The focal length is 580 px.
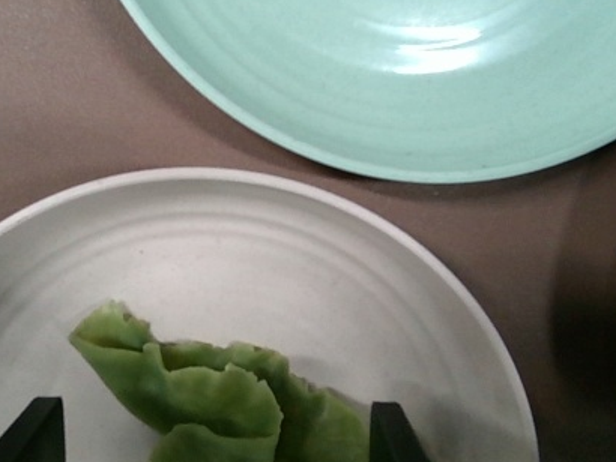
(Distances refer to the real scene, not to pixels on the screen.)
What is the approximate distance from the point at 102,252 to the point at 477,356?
111 millimetres

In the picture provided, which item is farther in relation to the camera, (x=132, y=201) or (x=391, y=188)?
(x=391, y=188)

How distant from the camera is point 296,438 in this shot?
174 mm

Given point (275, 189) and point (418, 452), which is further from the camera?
point (275, 189)

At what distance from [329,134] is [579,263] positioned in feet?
0.308

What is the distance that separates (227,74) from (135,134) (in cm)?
3.9

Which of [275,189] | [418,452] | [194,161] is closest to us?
[418,452]

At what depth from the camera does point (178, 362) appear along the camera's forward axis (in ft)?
0.561

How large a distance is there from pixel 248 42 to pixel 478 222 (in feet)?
0.294

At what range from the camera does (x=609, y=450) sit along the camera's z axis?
0.669ft

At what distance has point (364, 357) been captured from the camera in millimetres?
178

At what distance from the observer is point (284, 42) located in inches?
6.32

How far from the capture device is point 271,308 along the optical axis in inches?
6.88

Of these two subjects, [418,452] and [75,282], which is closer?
[418,452]

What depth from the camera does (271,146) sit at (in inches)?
6.98

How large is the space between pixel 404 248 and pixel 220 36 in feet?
0.249

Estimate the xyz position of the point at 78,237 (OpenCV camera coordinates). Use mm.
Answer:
(-65, 2, 160)

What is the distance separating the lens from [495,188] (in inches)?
7.33

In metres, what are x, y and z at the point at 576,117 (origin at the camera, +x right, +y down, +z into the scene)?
(0.072, -0.031, 0.162)

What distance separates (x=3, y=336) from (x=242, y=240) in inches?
3.04

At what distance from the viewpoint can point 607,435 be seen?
0.666 ft

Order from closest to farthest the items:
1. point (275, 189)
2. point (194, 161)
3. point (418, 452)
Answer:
point (418, 452) → point (275, 189) → point (194, 161)

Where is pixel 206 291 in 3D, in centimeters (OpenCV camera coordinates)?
(-3.0, 1.8, 17.2)
